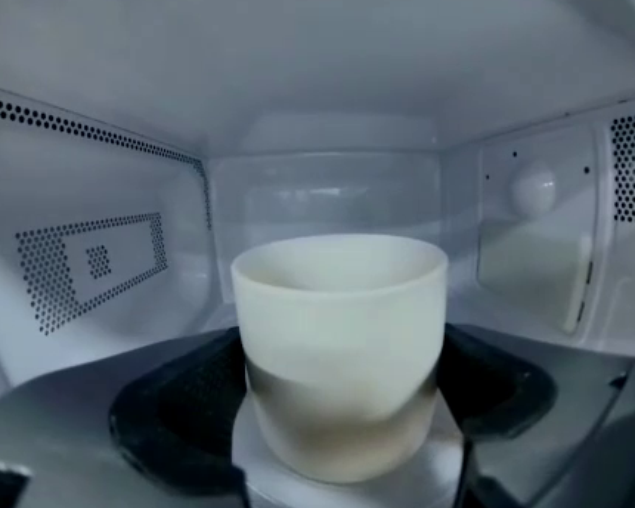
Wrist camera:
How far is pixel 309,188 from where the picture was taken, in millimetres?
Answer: ~252 millimetres.
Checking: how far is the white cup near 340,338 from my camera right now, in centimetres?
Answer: ~5.9 centimetres.
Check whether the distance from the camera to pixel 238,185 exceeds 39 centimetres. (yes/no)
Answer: No.
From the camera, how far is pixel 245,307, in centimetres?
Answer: ~7.3 centimetres.
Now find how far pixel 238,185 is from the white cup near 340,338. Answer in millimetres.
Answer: ~242 millimetres.
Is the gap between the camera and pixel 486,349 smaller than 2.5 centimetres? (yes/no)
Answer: No.
